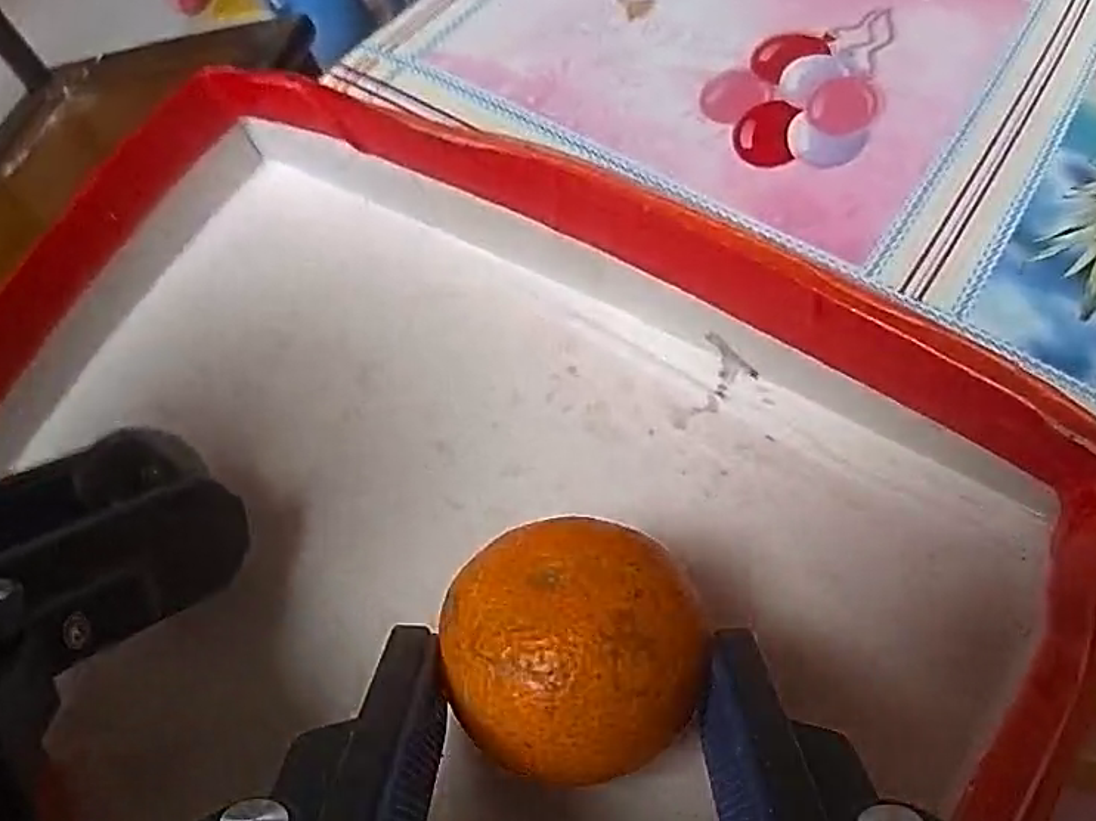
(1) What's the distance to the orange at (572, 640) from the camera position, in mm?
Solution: 105 mm from the camera.
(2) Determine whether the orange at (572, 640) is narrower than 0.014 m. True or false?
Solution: False
